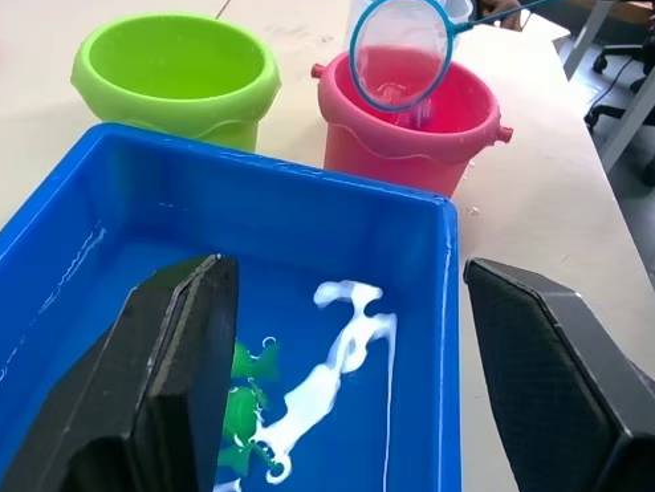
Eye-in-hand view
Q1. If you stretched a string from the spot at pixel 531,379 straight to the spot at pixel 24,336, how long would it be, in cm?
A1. 21.6 centimeters

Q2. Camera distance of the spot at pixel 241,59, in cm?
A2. 34.3 centimeters

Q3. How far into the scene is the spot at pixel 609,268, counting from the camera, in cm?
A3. 37.9 centimeters

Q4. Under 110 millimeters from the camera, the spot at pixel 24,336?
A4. no

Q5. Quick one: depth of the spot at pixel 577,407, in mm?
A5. 62 millimeters

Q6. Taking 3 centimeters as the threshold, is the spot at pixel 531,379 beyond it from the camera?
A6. yes

